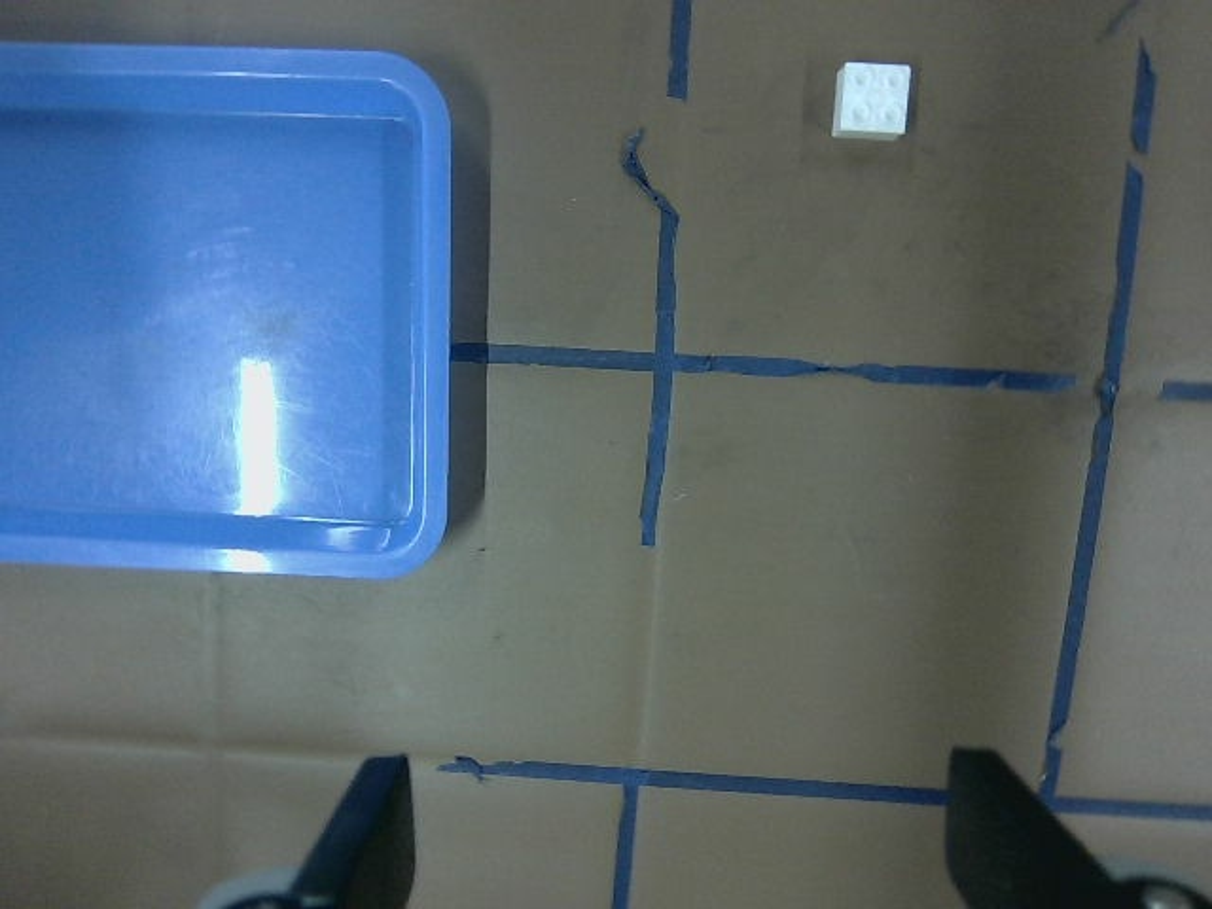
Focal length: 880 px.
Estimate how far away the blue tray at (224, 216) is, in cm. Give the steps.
Actual size ~ 26.1 cm
Opposite edges: (222, 570), (225, 49)
Size in the image = sqrt((225 - 222)**2 + (570 - 49)**2) = 521 px
Depth = focal length * actual size / size in the image = 880 * 26.1 / 521 = 44.1 cm
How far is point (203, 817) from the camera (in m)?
0.523
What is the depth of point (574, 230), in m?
0.464
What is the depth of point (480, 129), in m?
0.457
